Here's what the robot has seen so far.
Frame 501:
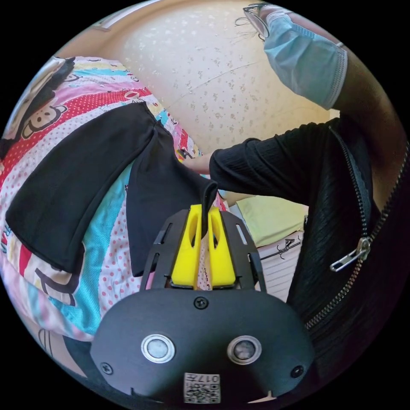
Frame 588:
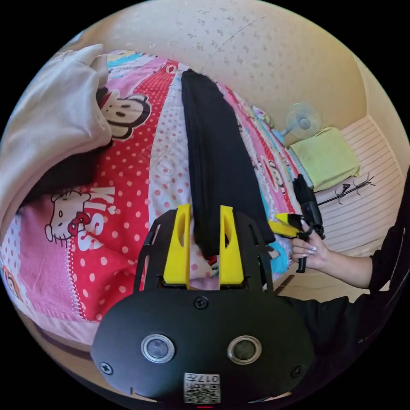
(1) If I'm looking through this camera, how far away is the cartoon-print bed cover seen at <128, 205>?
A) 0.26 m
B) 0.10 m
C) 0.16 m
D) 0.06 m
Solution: C
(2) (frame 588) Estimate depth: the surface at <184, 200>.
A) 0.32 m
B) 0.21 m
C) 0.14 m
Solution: B
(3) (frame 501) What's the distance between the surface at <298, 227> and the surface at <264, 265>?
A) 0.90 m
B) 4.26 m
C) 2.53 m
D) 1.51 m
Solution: A
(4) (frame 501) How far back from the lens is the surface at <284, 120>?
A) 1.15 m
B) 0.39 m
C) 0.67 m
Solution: A
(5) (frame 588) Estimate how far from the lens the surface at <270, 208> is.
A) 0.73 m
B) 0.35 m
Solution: B
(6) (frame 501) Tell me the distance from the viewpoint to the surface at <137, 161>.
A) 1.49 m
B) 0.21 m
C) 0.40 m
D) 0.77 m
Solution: C
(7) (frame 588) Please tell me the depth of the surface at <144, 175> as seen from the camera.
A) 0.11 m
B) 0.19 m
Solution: B
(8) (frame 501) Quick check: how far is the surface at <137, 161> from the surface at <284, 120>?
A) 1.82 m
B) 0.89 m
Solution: A
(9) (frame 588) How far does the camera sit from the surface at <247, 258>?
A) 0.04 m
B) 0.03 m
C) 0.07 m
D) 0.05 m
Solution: C
